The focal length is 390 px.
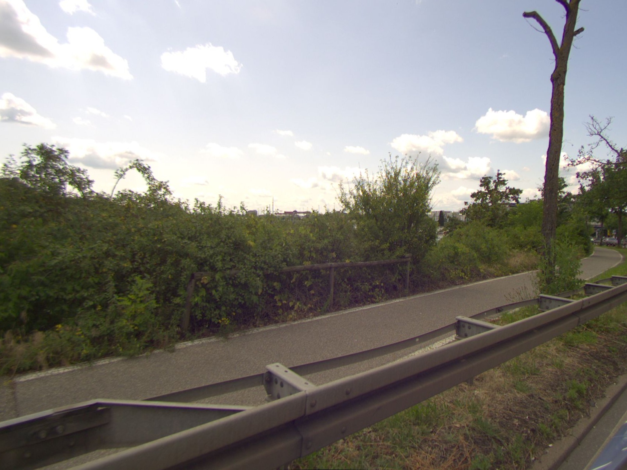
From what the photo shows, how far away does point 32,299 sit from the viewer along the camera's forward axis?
4056 mm

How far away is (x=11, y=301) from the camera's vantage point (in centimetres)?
369

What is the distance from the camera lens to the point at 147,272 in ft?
16.6

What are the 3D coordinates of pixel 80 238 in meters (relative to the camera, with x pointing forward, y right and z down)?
(4.83, -2.82, 0.04)

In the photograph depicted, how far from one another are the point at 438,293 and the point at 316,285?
3134 millimetres

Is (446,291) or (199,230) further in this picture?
(446,291)

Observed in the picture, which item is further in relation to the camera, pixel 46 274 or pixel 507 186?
pixel 507 186

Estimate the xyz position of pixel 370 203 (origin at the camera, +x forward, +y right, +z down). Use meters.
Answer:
(8.35, 1.23, -0.65)

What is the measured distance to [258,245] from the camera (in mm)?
5528

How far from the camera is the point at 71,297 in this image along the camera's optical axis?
4092mm

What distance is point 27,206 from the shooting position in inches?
178

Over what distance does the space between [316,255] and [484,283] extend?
554cm

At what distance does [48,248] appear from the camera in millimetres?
4320

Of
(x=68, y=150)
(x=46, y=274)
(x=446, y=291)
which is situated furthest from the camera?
(x=446, y=291)

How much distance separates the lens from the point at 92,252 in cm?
436

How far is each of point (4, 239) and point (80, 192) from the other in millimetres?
1472

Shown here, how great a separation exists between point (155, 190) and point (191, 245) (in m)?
2.06

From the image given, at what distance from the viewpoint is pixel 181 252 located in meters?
4.79

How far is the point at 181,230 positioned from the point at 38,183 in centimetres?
176

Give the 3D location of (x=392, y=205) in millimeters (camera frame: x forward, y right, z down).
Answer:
(8277, 1700, -613)

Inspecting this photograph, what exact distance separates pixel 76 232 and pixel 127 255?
801 millimetres

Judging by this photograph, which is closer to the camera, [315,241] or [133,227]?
[133,227]

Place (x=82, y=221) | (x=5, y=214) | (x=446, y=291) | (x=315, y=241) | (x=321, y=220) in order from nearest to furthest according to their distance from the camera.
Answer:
(x=5, y=214) < (x=82, y=221) < (x=315, y=241) < (x=321, y=220) < (x=446, y=291)
